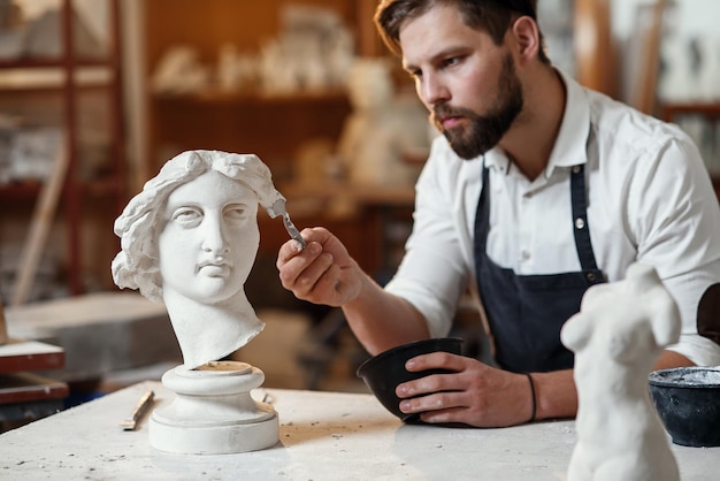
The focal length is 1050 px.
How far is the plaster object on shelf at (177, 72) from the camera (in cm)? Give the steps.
Opposite edges: (153, 74), (210, 74)
Real size across the line of sight ≈ 29.9 cm
Size in pixels = 210 − 153 = 57 px
Distance from the camera = focal length × real size / size in pixels = 1050 × 29.9 / 57 = 550.8 cm
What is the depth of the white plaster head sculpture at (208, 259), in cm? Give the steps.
Opposite edges: (193, 150), (193, 369)
Real size across the line of sight ≈ 35.4 cm
Size in pixels = 369 − 150 = 219 px
Distance from the camera = focal length × real size / size in pixels = 1050 × 35.4 / 219 = 169.7 cm
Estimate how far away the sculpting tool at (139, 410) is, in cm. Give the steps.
Opposite edges: (154, 391), (123, 431)
Real size across the line of sight ≈ 9.2 cm
Size in pixels = √((154 − 123)² + (431 − 391)²) = 51 px
Distance from the camera = focal length × real size / size in pixels = 1050 × 9.2 / 51 = 189.4 cm
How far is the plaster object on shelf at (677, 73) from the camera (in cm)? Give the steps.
Opposite edges: (683, 37), (677, 102)
Real size across the line of sight ≈ 27.5 cm
Size in pixels = √((683 − 677)² + (102 − 37)²) = 65 px
Distance from the camera = focal length × real size / size in pixels = 1050 × 27.5 / 65 = 444.2 cm
